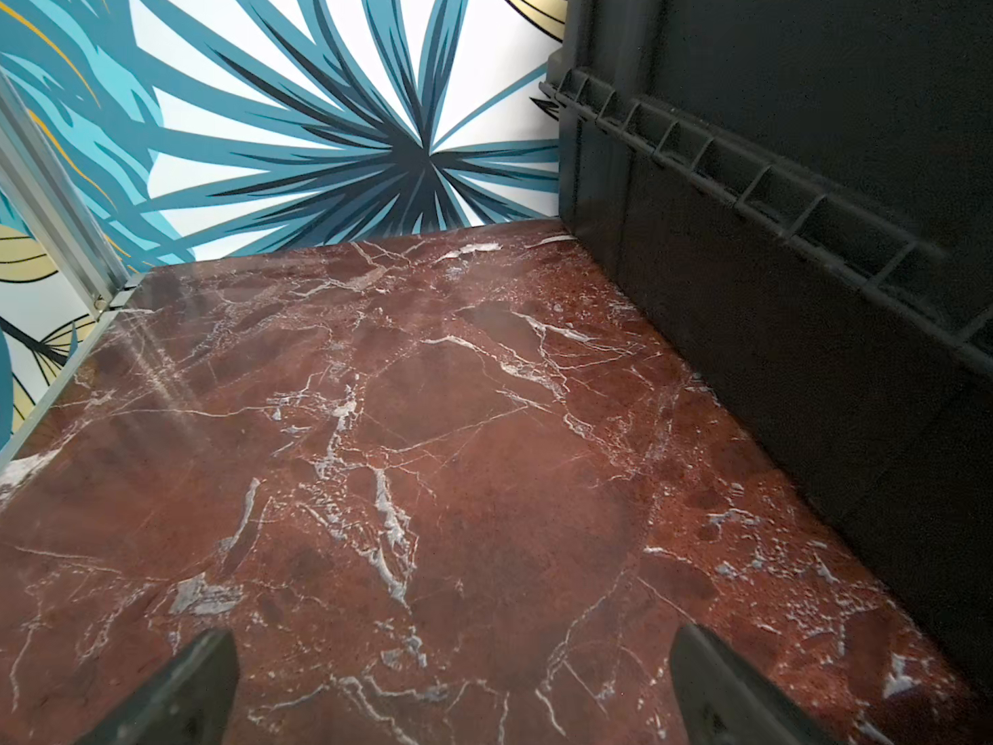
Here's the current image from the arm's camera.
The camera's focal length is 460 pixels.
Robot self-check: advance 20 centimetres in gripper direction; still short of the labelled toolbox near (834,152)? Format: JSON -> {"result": false}
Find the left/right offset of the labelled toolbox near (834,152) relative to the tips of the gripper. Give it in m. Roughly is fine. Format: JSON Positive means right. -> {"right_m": 0.12}
